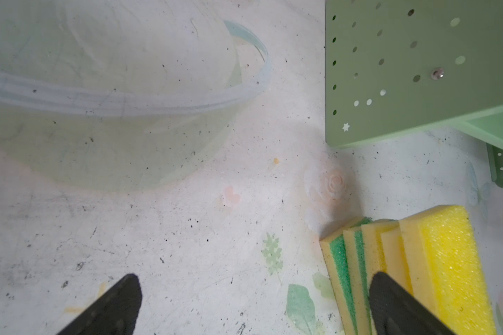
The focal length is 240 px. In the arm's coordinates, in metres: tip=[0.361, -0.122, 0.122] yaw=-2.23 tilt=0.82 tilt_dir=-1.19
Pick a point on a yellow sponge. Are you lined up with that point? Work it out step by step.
Yellow sponge: pixel (438, 239)
Going straight down, the gripper lands at: (188, 251)
Error right in the picture ≈ 0.152 m
Error up in the picture ≈ 0.009 m
Picture right, in the arm's axes = (cos(yaw), sin(yaw)) = (cos(-2.23), sin(-2.23)) = (-0.612, -0.790)
Picture up, in the arm's axes = (-sin(yaw), cos(yaw)) = (0.790, -0.612)
Move = error right × picture right + error up × picture up = 0.152 × (-0.612, -0.790) + 0.009 × (0.790, -0.612) = (-0.086, -0.126) m
New position = tip + move = (0.361, -0.122) + (-0.086, -0.126) = (0.275, -0.248) m
Length of the move = √((-0.086)² + (-0.126)²) = 0.153 m
Lined up (within 0.02 m)? 0.153 ≥ 0.02, so no
